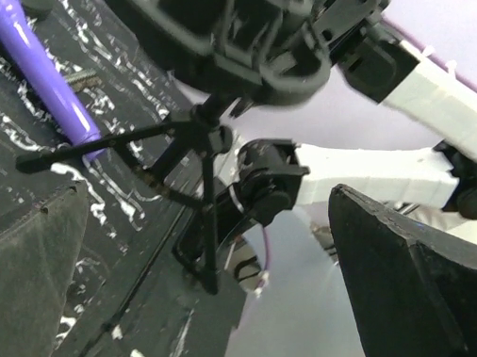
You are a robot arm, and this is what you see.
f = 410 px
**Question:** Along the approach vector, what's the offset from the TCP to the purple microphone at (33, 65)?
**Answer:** 26.5 cm

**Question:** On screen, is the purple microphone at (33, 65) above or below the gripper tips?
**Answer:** Above

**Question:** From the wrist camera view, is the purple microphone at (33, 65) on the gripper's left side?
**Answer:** Yes

